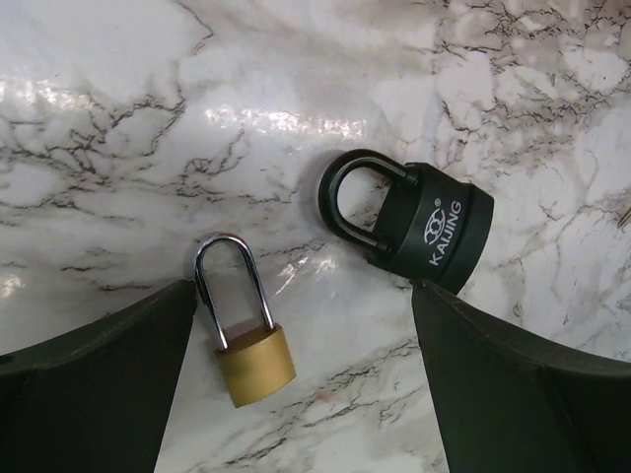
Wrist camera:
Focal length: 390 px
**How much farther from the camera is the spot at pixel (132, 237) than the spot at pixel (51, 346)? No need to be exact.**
Roughly 54 millimetres.

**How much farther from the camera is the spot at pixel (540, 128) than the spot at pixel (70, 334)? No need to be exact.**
Roughly 145 millimetres.

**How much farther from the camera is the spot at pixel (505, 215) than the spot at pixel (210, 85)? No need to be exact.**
Roughly 98 millimetres.

